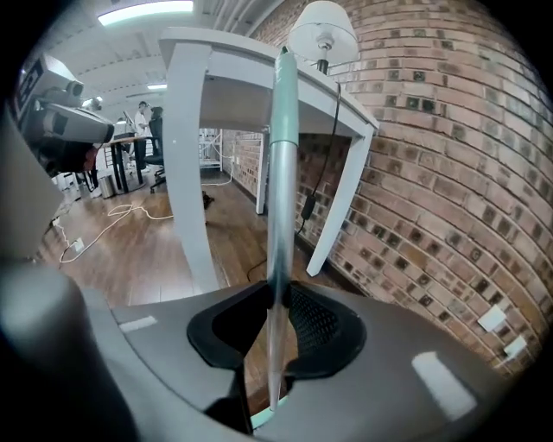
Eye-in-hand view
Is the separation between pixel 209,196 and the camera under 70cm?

No.

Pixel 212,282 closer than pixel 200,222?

No.

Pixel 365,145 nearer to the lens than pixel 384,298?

Yes.

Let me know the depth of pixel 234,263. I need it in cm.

68.4cm.

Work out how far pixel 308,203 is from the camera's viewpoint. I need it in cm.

29.3cm.

